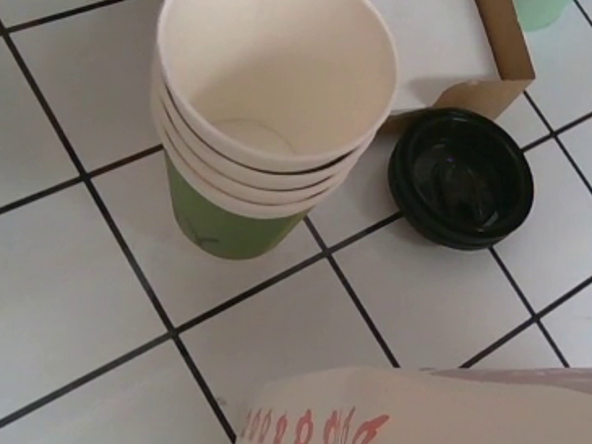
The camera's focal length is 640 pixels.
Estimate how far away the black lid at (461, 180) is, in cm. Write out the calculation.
True size ≈ 8.8 cm
Edges: (416, 120), (503, 236)
Apparent size = sqrt((503 - 416)^2 + (236 - 120)^2) = 145 px
Depth = focal length * true size / apparent size = 640 * 8.8 / 145 = 38.8 cm
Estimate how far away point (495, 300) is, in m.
0.41
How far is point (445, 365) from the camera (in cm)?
38.1
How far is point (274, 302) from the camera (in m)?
0.36
